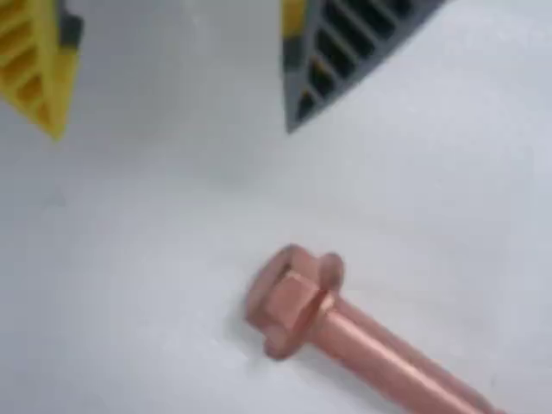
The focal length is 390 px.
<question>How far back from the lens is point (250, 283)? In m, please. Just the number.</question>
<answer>0.155</answer>
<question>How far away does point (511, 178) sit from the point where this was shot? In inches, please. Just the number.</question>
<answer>6.0</answer>
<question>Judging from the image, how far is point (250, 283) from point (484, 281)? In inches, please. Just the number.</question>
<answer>3.5</answer>
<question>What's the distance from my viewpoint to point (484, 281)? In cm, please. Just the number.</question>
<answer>14.7</answer>
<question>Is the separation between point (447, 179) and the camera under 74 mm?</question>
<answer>No</answer>
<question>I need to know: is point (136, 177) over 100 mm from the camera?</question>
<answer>Yes</answer>
